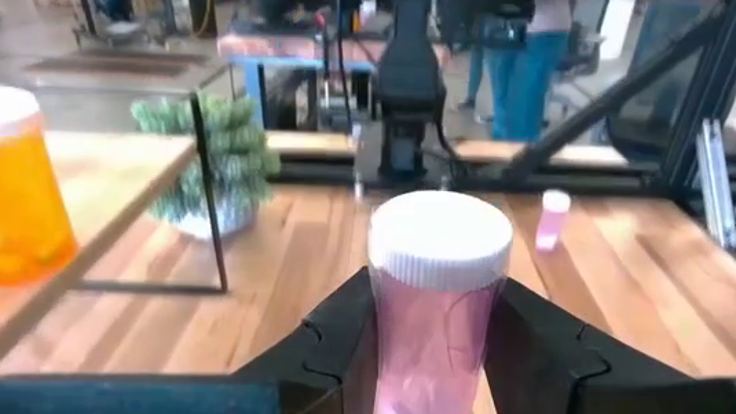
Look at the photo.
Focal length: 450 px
Prompt: distance camera pixel (219, 321)
Response: Close to 37.8 cm.

Prompt: How much distance lies between pixel (403, 229) and the pink bottle at (436, 321), point to point?
Response: About 2.0 cm, straight-line.

Prompt: Depth reading at the pink bottle at (436, 321)?
Response: Looks like 8.8 cm.

